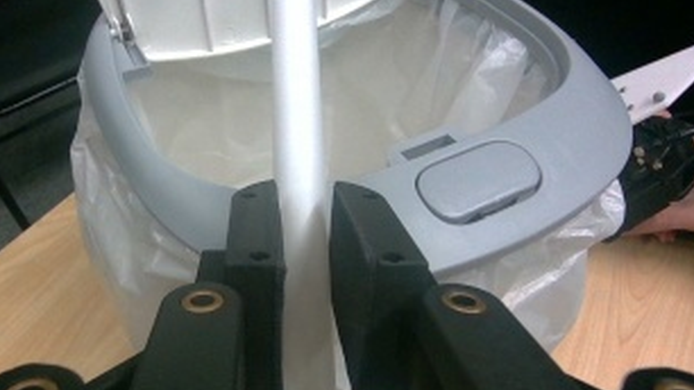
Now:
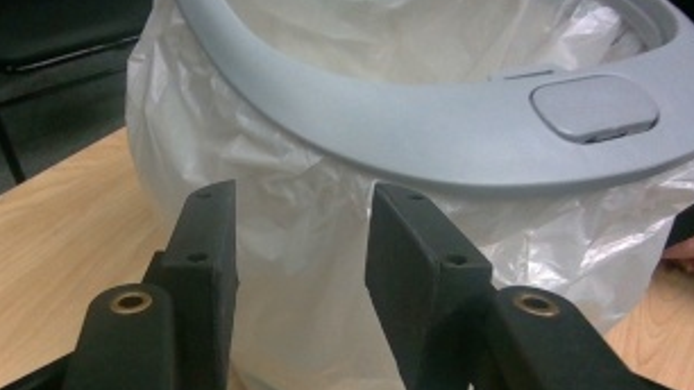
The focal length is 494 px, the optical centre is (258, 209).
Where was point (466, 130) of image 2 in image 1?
hidden
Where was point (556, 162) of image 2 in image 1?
[442, 248]
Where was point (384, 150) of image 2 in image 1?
hidden
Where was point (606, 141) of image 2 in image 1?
[490, 216]
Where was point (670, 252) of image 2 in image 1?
[638, 230]
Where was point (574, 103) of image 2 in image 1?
[459, 180]
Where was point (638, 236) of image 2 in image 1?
[555, 273]
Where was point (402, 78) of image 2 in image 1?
[348, 105]
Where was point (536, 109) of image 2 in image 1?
[421, 196]
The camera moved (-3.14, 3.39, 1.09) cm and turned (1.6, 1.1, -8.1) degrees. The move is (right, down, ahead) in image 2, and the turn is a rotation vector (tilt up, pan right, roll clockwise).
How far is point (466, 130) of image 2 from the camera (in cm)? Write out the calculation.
Match in image 1: hidden, so can't triangulate
Depth by eye ~ 13.0 cm
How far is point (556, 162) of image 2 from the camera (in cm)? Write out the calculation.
Match in image 1: (442, 248)
Lens distortion: small
With the camera's turn undone = (442, 248) rotated by (-1.6, -1.1, 8.1) degrees = (424, 286)
Disparity in x = 424 - 556 = -132 px
Pixels from centre = 424 - 258 = 166 px
Depth = (focal length * move right - pixels from centre * move ahead) / disparity = (494 * (-3.14) - 166 * 1.09) / (-132) = (-1551.16 - 180.94) / (-132) = -1732.1 / (-132) = 13.1 cm
